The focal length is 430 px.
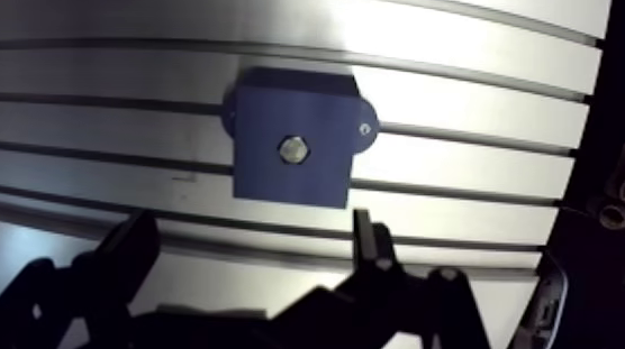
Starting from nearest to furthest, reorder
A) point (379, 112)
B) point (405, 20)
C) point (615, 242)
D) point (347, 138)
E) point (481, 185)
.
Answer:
point (347, 138)
point (405, 20)
point (379, 112)
point (481, 185)
point (615, 242)

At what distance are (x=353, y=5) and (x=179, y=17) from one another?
12.9 cm

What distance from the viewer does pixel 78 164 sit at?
35.0 cm

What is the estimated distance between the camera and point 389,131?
13.06 inches

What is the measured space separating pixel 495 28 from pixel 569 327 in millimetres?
1881

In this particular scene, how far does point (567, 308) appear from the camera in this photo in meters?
1.59

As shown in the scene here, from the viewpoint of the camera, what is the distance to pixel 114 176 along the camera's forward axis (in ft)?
1.16

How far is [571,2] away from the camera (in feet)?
0.90

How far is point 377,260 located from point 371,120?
205mm

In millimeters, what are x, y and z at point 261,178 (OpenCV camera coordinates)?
(-32, 3, 270)

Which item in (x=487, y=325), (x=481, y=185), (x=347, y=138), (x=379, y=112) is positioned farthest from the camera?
(x=487, y=325)

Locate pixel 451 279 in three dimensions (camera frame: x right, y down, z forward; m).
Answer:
(0.039, 0.030, 0.114)

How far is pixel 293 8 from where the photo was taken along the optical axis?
292 mm

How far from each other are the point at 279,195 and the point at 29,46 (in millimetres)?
265

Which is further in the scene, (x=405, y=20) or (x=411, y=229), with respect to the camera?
(x=411, y=229)

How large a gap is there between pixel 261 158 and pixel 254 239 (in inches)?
5.14

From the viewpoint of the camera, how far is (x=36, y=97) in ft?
1.08

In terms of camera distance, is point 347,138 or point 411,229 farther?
point 411,229

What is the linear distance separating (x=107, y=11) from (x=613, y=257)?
193.4 centimetres

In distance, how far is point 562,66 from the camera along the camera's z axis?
0.30 m

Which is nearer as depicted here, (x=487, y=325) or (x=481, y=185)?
(x=481, y=185)

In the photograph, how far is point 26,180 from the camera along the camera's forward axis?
1.178 ft

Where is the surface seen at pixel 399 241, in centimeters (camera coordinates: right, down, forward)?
(7.7, 6.0, 37.4)
